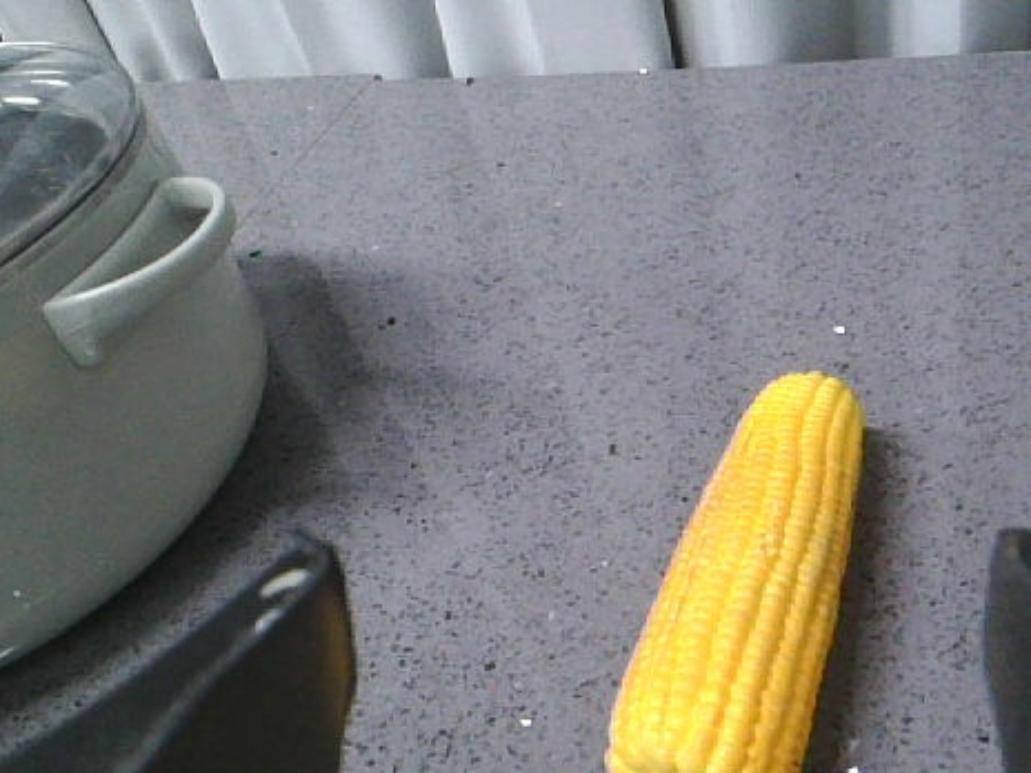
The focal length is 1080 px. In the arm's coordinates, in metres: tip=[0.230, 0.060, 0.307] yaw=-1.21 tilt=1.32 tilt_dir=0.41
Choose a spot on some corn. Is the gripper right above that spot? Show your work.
Corn: pixel (709, 727)
Spot straight below the gripper: below the picture
Error right in the picture ≈ -0.014 m
Error up in the picture ≈ 0.081 m
Picture right, in the arm's axes = (cos(yaw), sin(yaw)) = (cos(-1.21), sin(-1.21)) = (0.353, -0.936)
Picture up, in the arm's axes = (-sin(yaw), cos(yaw)) = (0.936, 0.353)
Move = error right × picture right + error up × picture up = -0.014 × (0.353, -0.936) + 0.081 × (0.936, 0.353) = (0.071, 0.042) m
Target = tip + move = (0.230, 0.060) + (0.071, 0.042) = (0.301, 0.102) m
Length of the move = √(0.071² + 0.042²) = 0.082 m
Lined up (within 0.02 m)? 0.082 ≥ 0.02, so no
